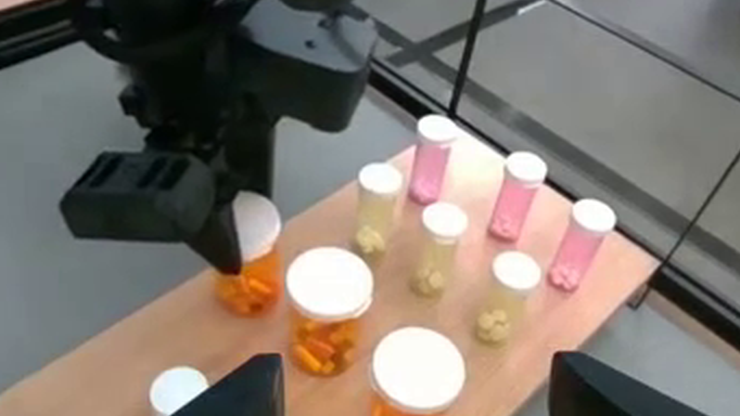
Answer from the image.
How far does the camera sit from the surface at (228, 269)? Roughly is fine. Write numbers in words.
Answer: thirty-eight centimetres
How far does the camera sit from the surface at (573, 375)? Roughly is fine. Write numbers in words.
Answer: ten centimetres
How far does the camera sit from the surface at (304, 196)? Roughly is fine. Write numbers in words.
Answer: fifty-six centimetres
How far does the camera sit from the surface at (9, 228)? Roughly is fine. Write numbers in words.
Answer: fifty-one centimetres
